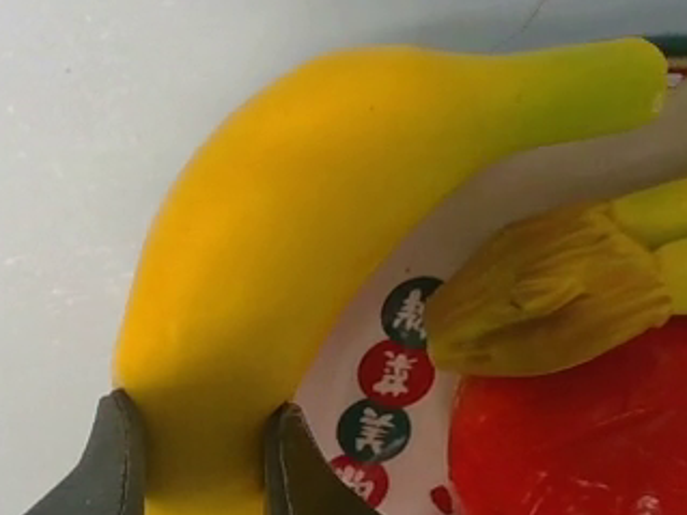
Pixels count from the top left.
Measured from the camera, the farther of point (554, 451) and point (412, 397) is point (412, 397).
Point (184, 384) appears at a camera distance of 0.148 m.
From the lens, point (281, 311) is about 0.147 m away.
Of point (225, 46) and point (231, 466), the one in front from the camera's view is point (231, 466).
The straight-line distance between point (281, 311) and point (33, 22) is 0.088 m.
